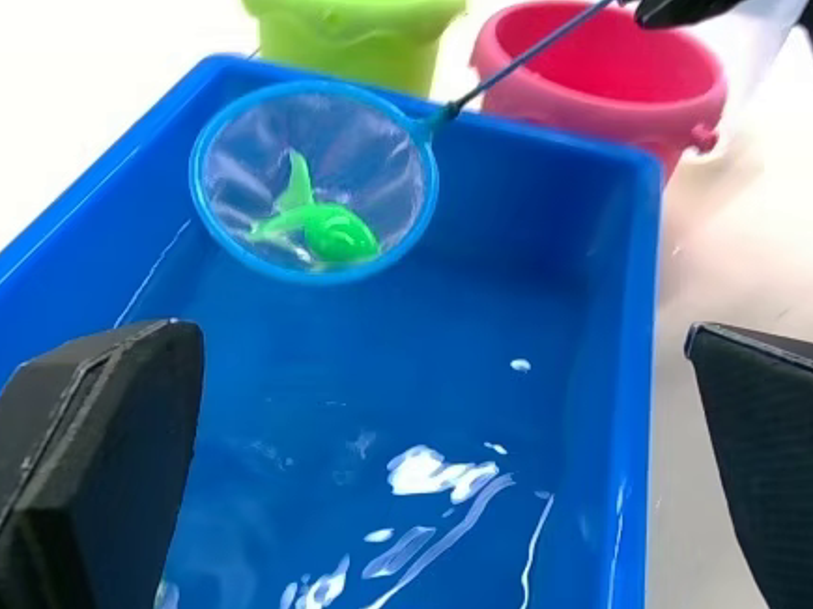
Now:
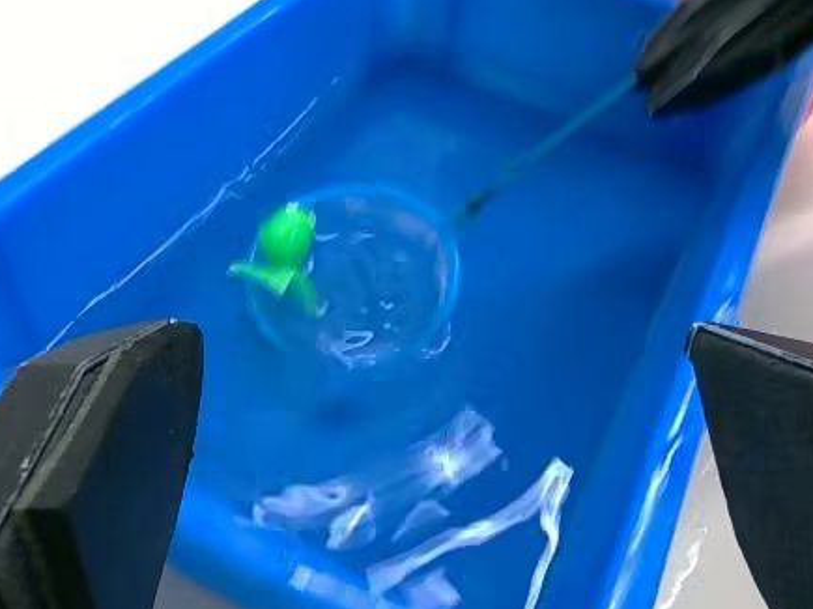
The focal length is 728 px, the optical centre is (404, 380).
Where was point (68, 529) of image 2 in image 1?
on the gripper
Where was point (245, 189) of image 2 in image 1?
hidden
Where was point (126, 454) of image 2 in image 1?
on the gripper
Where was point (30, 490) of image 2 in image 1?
on the gripper
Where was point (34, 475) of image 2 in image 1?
on the gripper
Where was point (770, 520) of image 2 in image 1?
on the gripper
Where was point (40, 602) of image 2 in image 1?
on the gripper
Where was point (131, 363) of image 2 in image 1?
on the gripper
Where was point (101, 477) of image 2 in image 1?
on the gripper
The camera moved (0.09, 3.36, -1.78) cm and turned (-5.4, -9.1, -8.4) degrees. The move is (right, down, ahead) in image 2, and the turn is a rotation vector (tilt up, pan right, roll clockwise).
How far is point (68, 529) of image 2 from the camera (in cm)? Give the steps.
Same point in image 1: it moves with the camera, so can't triangulate
Estimated depth ~ 5.8 cm
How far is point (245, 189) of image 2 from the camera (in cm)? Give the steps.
Same point in image 1: hidden, so can't triangulate
Estimated depth ~ 27.6 cm
